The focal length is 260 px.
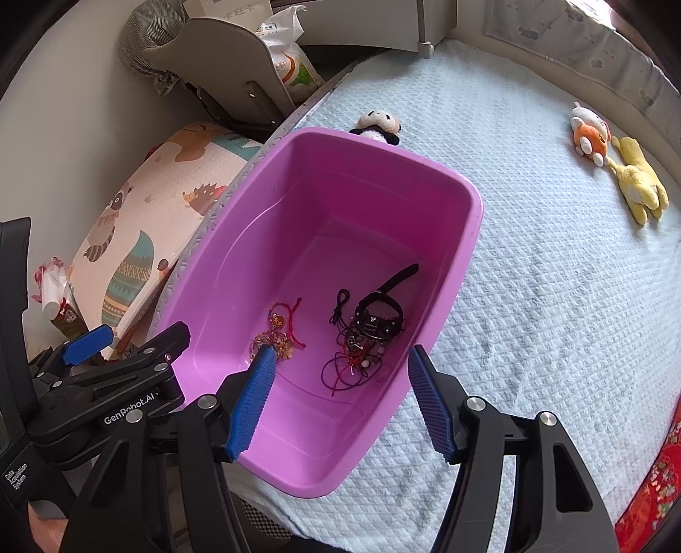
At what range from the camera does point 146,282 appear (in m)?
0.482

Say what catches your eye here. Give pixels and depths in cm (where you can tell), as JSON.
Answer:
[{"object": "black watch", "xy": [379, 313]}, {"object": "purple plastic tub", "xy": [464, 238], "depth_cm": 21.9}, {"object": "panda plush", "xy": [379, 123], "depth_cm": 46.0}, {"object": "grey chair", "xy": [238, 80], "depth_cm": 53.1}, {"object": "yellow plush", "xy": [639, 187]}, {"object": "orange plush", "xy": [589, 136]}]

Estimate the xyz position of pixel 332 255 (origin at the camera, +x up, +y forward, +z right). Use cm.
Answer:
(3.5, 43.7, -1.4)

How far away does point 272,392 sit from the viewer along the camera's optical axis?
0.382 metres

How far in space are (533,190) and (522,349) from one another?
12.57 inches

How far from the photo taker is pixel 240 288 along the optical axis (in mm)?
348

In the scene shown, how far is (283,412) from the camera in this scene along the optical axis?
0.363 metres

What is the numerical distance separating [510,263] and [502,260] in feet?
0.053

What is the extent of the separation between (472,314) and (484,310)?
2.3 cm

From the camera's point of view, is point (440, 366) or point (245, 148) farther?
point (245, 148)

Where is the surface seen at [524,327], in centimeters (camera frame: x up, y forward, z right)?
(-7.8, 34.2, 29.6)

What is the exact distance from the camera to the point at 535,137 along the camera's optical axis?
0.445 meters

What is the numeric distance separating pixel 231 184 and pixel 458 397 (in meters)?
0.641

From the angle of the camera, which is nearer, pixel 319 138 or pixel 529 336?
pixel 319 138

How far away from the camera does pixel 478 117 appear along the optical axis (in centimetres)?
48.5

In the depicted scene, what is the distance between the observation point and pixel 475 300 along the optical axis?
373 millimetres

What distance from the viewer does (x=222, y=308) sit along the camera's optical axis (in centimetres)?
32.8

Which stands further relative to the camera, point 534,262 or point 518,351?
point 534,262
